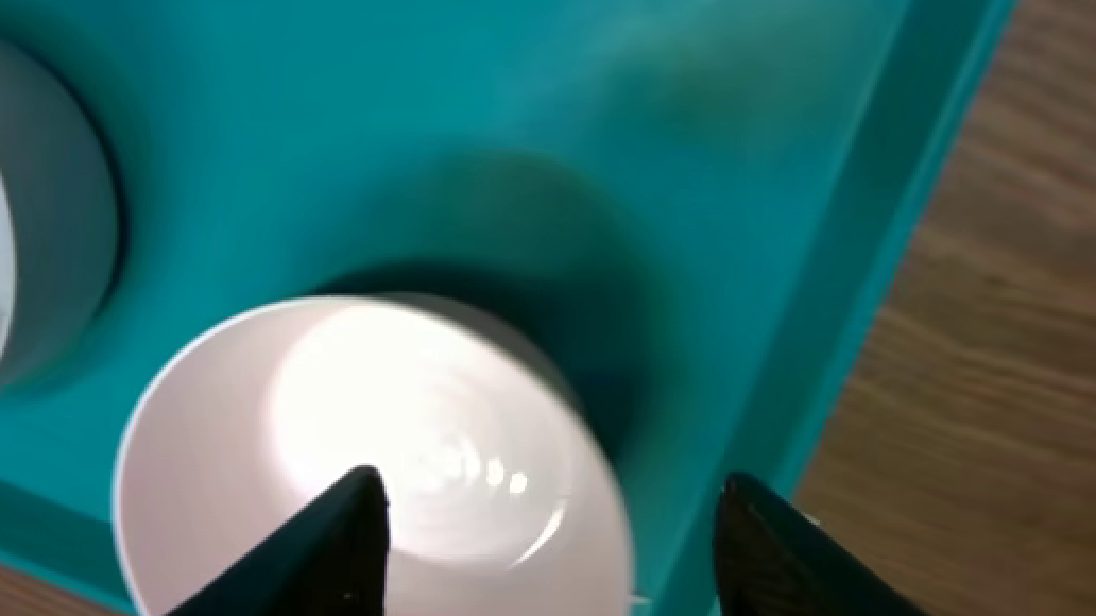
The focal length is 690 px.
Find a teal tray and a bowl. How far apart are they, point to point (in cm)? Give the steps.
Teal tray: at (593, 126), depth ≈ 17.6 cm
Bowl: at (330, 385), depth ≈ 19.0 cm
Gap across the image ≈ 9.9 cm
Depth gap = 19.0 - 17.6 = 1.4 cm
Distance = √(gap across the image² + depth gap²) = √(9.9² + 1.4²) = 10.0 cm
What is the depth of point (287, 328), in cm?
17.9
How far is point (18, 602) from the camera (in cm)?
23.6
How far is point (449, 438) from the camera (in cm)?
19.2
